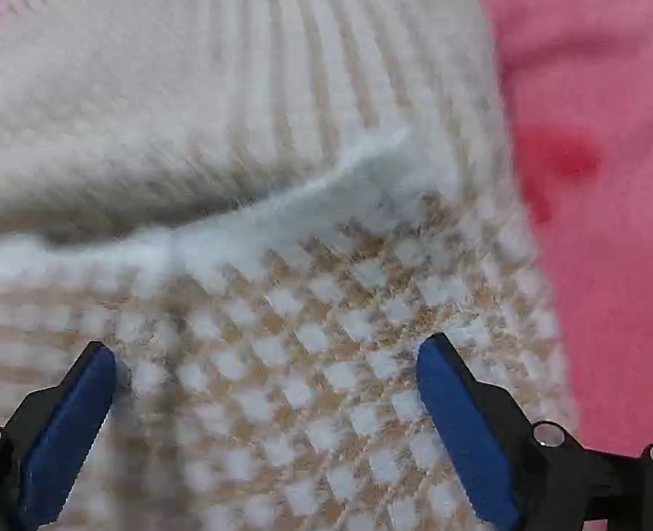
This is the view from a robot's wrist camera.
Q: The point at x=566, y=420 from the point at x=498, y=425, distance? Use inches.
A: Looks like 1.5in.
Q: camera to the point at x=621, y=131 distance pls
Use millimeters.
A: Maybe 162mm.
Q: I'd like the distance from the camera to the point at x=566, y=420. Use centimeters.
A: Somewhere near 10.1cm.
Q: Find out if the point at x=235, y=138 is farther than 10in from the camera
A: nope
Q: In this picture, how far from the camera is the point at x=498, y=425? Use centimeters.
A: The depth is 7.9cm.
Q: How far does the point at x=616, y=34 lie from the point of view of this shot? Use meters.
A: It's roughly 0.191m from the lens.
